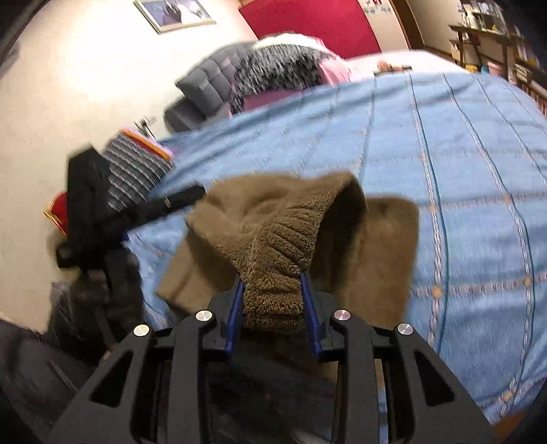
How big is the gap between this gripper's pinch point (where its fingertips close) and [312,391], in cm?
15.5

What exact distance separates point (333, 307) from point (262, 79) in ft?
4.257

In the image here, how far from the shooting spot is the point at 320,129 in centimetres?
53.6

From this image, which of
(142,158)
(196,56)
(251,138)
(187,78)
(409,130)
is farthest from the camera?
(196,56)

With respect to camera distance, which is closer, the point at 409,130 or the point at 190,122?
the point at 409,130

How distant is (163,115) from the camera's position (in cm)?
129.2

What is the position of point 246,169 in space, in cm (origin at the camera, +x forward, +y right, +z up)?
(57.1, -6.9, 15.2)

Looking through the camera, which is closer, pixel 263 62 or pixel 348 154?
pixel 348 154

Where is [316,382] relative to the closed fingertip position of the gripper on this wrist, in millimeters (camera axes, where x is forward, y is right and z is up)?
(44, 47, -132)

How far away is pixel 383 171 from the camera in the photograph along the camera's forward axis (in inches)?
12.99

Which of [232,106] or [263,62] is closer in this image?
[263,62]

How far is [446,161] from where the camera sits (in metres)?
0.263

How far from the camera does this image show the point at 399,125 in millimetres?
388

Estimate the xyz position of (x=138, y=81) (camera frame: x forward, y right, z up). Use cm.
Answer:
(107.4, -99.6, 107.3)

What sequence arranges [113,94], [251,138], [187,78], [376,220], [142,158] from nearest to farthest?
[376,220], [251,138], [142,158], [113,94], [187,78]

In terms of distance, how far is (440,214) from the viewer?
220 mm

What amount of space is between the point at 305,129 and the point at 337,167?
0.244 meters

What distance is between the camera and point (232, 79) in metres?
1.595

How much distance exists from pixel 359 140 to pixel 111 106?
1506 millimetres

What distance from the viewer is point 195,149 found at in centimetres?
92.3

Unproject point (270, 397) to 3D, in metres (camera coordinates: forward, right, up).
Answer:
(0.180, -0.001, -0.199)

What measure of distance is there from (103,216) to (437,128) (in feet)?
1.921

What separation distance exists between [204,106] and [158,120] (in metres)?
0.370

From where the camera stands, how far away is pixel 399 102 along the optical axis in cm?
43.8

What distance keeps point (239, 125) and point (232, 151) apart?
180 mm

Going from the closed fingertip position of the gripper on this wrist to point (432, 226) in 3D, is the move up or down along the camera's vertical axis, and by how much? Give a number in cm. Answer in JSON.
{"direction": "up", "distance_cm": 3.3}

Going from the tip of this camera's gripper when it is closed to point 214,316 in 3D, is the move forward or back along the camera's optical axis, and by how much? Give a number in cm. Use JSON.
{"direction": "back", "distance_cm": 5.1}
